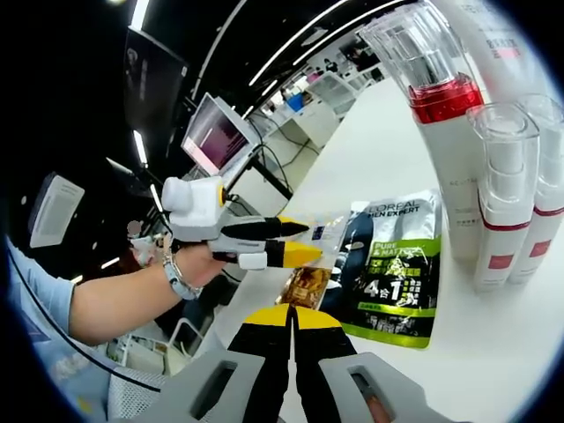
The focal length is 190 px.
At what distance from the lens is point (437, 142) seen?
59 mm

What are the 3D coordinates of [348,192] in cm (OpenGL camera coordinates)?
(8.6, 4.3, -28.2)

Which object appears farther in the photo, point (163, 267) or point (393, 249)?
point (163, 267)

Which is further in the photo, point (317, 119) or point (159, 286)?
point (317, 119)

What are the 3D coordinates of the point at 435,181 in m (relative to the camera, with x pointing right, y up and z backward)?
(0.164, 0.045, -0.167)

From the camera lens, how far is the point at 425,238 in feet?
0.458

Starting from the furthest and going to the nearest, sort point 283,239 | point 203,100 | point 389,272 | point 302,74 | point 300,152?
point 302,74
point 300,152
point 203,100
point 283,239
point 389,272

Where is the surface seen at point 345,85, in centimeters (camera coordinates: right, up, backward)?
(47.1, 124.9, -134.2)

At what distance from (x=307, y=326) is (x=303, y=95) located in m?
2.973

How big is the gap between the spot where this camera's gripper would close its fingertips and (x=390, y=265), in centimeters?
8.2

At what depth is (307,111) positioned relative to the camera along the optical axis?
7.562 ft

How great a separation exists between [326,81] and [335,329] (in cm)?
189.5

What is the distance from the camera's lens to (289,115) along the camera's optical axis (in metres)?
2.634

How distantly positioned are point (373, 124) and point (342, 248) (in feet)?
1.151

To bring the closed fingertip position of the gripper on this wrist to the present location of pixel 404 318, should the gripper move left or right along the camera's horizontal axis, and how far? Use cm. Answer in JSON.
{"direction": "right", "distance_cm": 7.4}

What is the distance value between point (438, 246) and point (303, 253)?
145 mm

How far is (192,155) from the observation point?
68.9 cm

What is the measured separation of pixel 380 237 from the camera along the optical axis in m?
0.180

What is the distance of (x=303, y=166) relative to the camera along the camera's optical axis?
2808mm

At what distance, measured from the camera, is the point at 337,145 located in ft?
1.473

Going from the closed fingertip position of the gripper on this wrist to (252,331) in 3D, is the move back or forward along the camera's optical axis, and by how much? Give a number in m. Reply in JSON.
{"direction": "back", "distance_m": 0.057}

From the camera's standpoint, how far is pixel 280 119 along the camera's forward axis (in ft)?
9.103

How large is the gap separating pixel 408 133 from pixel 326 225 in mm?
225

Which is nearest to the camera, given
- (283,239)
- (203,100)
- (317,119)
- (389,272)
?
(389,272)

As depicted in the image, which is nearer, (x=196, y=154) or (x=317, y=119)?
(x=196, y=154)

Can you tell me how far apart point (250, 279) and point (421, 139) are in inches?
14.89

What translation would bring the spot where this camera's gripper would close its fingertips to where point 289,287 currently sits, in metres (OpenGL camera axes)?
(-0.017, -0.033, -0.105)
